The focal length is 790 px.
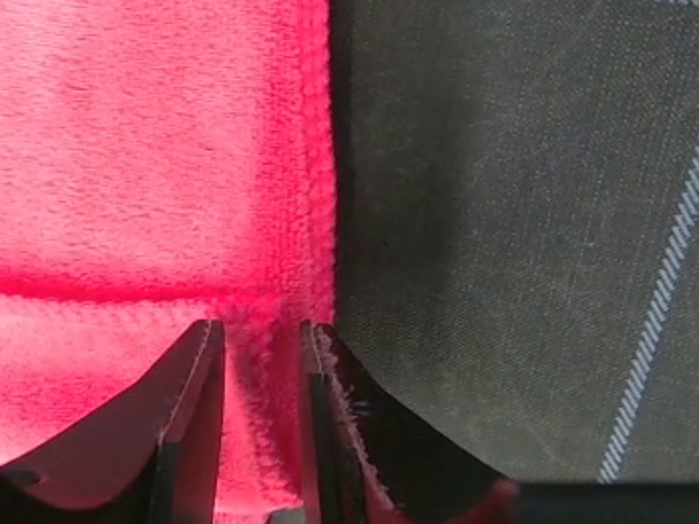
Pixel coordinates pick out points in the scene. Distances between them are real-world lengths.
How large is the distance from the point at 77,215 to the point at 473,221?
8.0 centimetres

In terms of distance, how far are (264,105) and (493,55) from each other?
0.042 m

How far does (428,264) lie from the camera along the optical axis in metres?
0.154

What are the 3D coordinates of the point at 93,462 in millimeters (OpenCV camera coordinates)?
(-26, 20, 78)

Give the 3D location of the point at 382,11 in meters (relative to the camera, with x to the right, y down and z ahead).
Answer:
(0.006, -0.045, 0.140)

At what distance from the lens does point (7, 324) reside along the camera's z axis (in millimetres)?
164

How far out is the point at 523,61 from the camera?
0.139 metres

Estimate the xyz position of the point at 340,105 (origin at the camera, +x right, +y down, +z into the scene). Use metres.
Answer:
(-0.002, -0.029, 0.147)

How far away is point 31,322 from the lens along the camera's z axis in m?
0.163

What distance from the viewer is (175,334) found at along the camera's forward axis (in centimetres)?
15.8

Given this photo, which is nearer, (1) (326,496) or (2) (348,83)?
(1) (326,496)

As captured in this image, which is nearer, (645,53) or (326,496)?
(326,496)

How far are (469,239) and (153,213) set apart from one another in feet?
0.204

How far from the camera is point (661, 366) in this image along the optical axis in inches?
5.99

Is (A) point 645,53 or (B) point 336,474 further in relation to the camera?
(A) point 645,53

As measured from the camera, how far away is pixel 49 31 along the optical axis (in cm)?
14.8

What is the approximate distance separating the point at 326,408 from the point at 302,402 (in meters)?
0.041

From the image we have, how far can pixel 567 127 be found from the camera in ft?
0.462

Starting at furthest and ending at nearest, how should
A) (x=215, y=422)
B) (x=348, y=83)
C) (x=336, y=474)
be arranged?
(x=348, y=83) > (x=215, y=422) > (x=336, y=474)

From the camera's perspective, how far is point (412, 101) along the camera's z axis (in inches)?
5.68

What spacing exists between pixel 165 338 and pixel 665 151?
0.099 m

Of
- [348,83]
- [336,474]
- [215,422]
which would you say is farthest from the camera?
[348,83]

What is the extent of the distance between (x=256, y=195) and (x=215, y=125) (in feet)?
0.051
